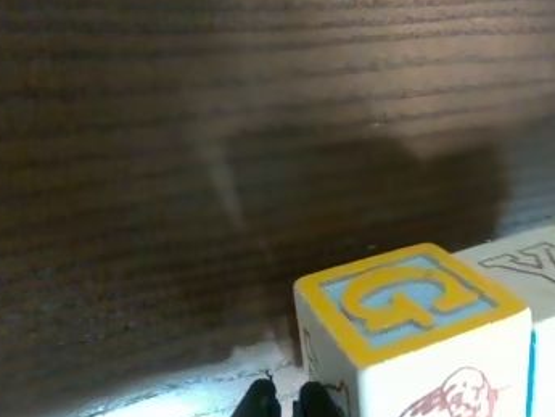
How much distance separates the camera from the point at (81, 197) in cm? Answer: 9
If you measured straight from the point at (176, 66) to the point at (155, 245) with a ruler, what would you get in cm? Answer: 3
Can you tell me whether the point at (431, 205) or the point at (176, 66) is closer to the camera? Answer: point at (176, 66)
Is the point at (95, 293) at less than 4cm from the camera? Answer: nope
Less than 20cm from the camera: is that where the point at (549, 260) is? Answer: yep
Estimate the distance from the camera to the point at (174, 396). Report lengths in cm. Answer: 10
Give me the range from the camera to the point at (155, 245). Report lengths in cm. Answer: 9
